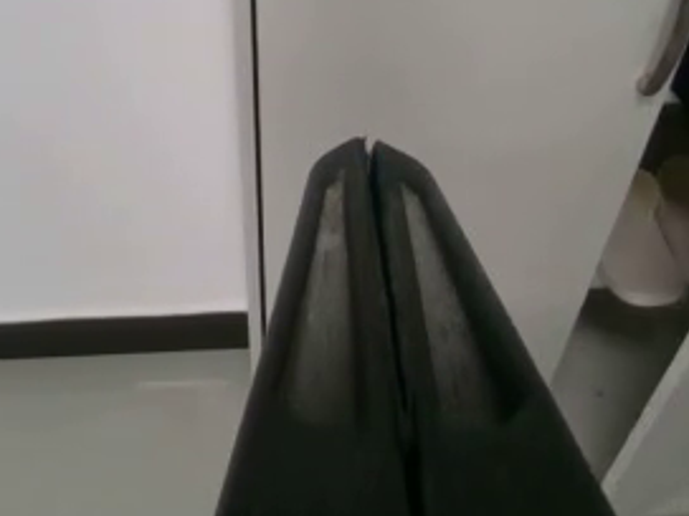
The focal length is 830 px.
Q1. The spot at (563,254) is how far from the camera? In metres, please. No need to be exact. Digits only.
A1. 0.63

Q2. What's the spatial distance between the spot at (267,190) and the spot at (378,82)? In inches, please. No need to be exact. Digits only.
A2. 4

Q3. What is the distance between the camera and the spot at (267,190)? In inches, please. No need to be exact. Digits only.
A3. 21

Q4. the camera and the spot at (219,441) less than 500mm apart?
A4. No.

